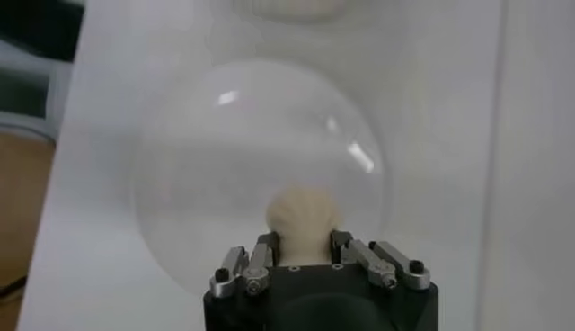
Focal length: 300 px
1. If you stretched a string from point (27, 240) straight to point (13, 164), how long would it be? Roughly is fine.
Best guess: 27 centimetres.
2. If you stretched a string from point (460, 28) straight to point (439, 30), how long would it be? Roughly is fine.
Best guess: 4 centimetres.
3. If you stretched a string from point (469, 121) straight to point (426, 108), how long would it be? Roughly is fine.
Best guess: 8 centimetres.
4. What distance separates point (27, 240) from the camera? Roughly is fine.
101 centimetres, roughly.
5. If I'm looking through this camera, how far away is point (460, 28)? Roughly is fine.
Somewhere near 47 centimetres.
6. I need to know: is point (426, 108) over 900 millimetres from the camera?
No.
